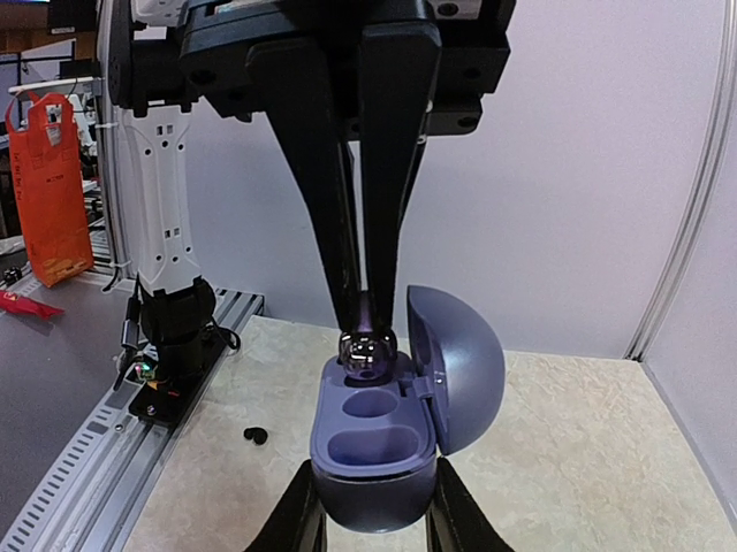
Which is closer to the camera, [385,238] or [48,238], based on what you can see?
[385,238]

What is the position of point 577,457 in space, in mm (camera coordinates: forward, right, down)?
(415, 264, 232)

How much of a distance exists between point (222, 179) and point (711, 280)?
2.709 ft

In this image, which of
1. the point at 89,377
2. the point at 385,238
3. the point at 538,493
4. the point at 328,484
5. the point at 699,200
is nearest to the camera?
the point at 328,484

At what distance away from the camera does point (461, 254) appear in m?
0.610

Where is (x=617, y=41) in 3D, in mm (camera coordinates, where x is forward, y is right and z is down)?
(429, 366, -344)

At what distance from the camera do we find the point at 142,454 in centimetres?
35.2

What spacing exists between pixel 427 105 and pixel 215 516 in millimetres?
389

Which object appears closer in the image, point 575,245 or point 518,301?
point 575,245

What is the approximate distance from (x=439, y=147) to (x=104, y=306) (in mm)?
611

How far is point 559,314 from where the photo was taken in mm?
642

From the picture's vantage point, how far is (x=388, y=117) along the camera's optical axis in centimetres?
8.6

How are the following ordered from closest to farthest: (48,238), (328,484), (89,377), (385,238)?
(328,484)
(385,238)
(89,377)
(48,238)

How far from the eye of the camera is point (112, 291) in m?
0.619

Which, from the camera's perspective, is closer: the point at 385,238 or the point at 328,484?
the point at 328,484

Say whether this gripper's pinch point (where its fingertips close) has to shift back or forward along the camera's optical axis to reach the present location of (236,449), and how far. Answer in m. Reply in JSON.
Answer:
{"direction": "forward", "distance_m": 0.296}

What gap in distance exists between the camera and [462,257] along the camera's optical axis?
61.2 centimetres

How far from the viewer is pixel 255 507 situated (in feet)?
1.078

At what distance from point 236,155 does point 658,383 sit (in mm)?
838

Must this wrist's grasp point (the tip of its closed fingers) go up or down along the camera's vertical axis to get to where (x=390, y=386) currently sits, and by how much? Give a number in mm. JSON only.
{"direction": "up", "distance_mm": 24}

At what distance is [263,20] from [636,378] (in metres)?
0.727

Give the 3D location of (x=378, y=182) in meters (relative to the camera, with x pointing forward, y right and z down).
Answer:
(0.092, 0.002, -0.022)

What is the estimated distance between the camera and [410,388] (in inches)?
3.85

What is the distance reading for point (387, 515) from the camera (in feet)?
0.228

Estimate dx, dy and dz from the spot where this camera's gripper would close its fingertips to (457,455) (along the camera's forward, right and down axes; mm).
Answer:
(325, 101, 159)

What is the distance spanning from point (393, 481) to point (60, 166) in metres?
0.774

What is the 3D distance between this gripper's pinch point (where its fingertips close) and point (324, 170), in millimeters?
79
